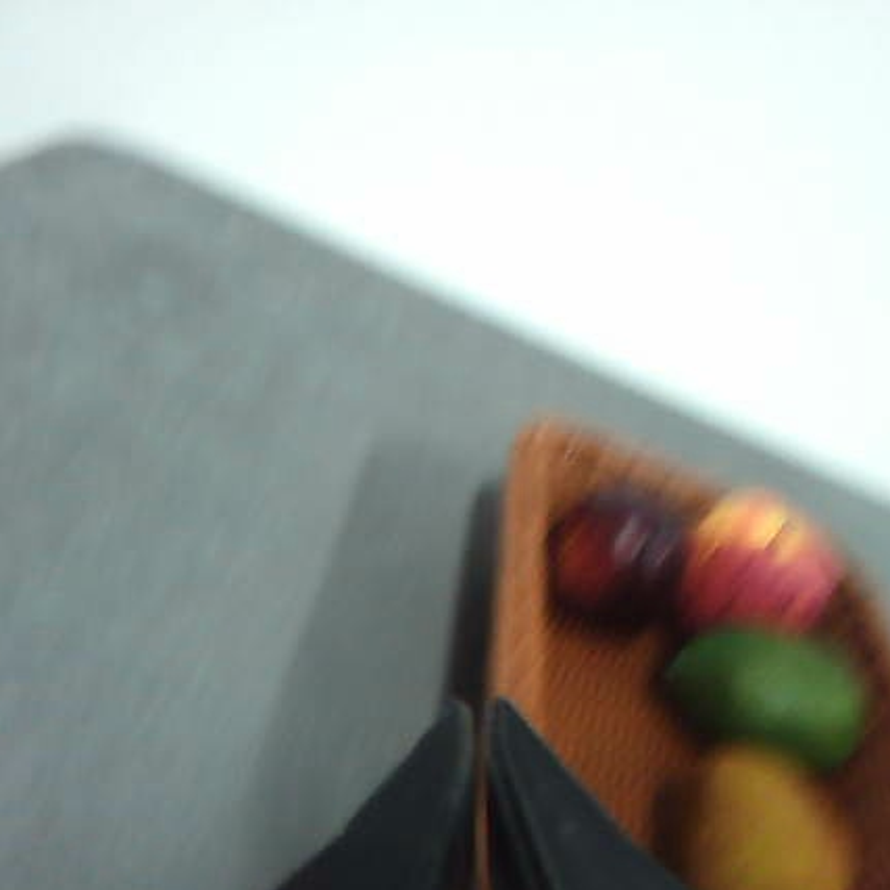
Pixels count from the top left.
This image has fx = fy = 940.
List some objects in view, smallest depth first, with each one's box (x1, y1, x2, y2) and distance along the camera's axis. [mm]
- green avocado: [665, 629, 867, 769]; 372 mm
- dark red plum: [548, 488, 684, 625]; 397 mm

